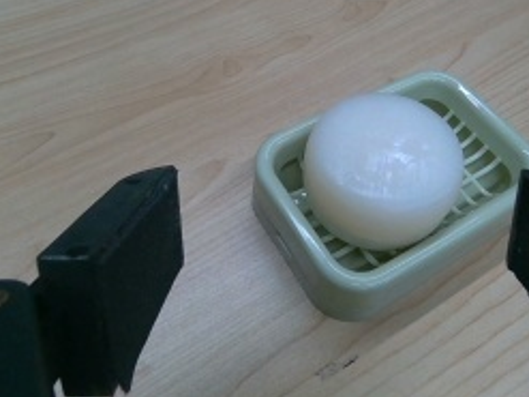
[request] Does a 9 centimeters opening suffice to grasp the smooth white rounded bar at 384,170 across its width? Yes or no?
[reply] yes
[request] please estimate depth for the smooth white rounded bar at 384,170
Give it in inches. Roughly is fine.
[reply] 7
